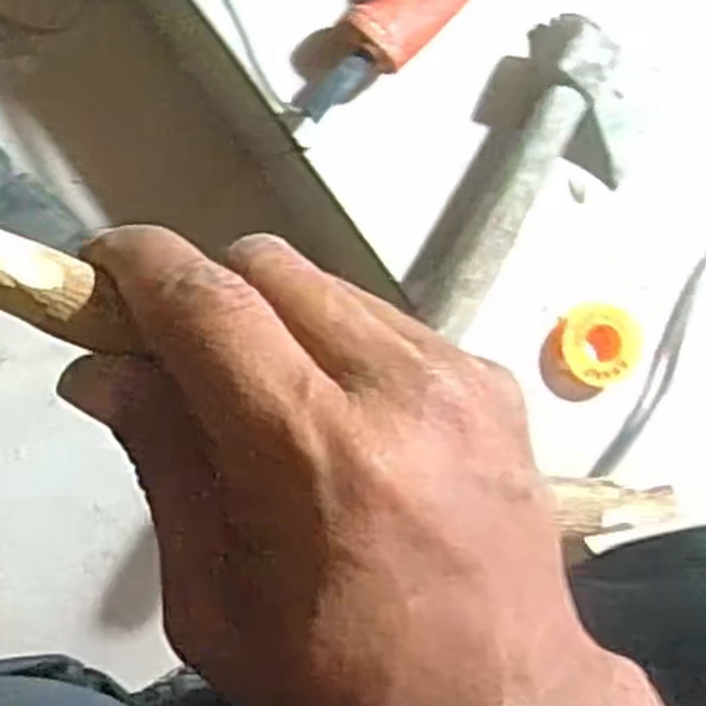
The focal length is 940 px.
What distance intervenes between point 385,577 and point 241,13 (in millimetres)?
453

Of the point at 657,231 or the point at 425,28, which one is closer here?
the point at 425,28

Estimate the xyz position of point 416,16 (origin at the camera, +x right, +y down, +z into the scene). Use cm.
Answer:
(3.7, -19.5, 53.3)

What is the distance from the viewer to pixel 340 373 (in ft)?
0.641

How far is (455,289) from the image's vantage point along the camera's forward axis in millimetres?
563

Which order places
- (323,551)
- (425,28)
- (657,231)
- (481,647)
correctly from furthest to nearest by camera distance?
(657,231)
(425,28)
(481,647)
(323,551)

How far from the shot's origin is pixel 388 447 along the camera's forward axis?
0.181 meters

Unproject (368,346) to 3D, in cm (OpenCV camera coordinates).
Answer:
(0.3, -0.2, 19.7)

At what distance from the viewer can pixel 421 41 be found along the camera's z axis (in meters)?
0.536

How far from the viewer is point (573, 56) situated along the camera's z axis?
0.549 m

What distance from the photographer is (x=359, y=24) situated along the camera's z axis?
0.531m

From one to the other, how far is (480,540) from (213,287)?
7.2 centimetres

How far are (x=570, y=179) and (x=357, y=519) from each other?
19.35 inches

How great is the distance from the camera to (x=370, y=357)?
0.195 meters

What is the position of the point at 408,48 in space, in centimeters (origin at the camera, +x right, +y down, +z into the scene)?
(3.3, -17.6, 53.4)

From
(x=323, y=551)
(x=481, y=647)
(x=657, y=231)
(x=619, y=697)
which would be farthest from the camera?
(x=657, y=231)

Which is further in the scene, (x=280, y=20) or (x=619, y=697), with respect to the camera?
(x=280, y=20)

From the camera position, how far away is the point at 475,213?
1.868 ft

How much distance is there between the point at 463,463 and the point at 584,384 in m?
0.448

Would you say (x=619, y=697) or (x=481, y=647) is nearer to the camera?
(x=481, y=647)

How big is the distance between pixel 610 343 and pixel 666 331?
0.044 meters

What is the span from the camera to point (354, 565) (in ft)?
0.579

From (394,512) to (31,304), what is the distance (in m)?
0.089
